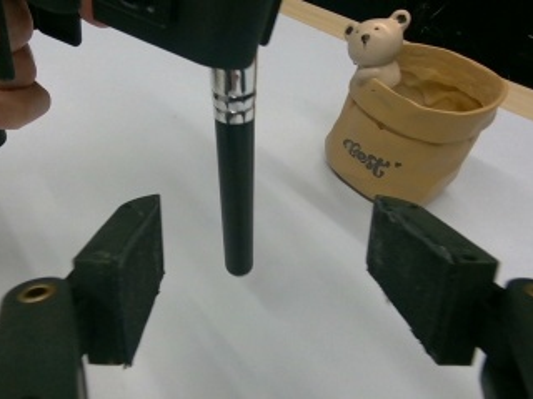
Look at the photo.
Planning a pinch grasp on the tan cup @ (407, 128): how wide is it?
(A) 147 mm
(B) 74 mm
B
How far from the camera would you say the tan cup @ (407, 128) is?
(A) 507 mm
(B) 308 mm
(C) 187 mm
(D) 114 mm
C
